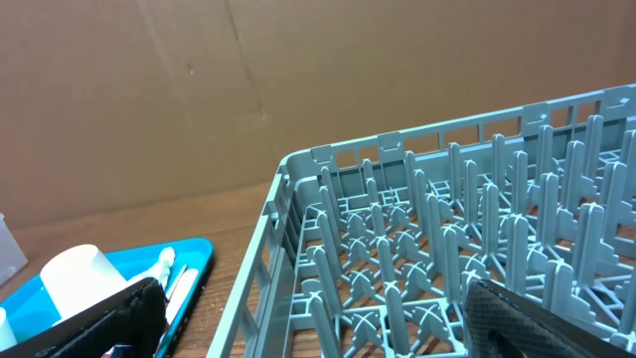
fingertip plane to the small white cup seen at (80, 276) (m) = 0.203
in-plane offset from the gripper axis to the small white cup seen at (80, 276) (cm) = left by 26.1, down by 17.6
